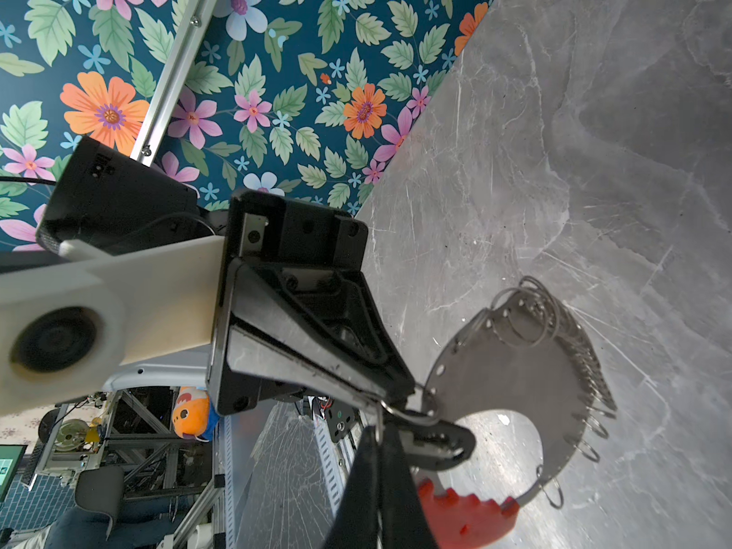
The surface at <149, 210> is how far from the camera (centimeters)? Round it. Leave out the unit.
Answer: 18
The surface at <544, 95> vs the surface at <282, 95>, which is nearer the lens?
Answer: surface at <544, 95>
How do the surface at <263, 495> and the surface at <310, 491> compare, which is closer to the camera?
Answer: surface at <310, 491>
If I'm looking through this camera, how far away is the surface at <278, 207> (centimeters)? Round it. Leave out the unit.
Answer: 15
Estimate depth: the surface at <571, 189>. Report lengths in centimeters. Round it. Leave out the unit.
Answer: 35
How much distance lies between the surface at <263, 495> and the surface at <282, 95>, point to point (centimeters)? Round it. Leave out the unit.
Answer: 75
The surface at <544, 95> to the surface at <310, 491>, how far (centimeters)? Round it. Leave out the unit.
Answer: 69
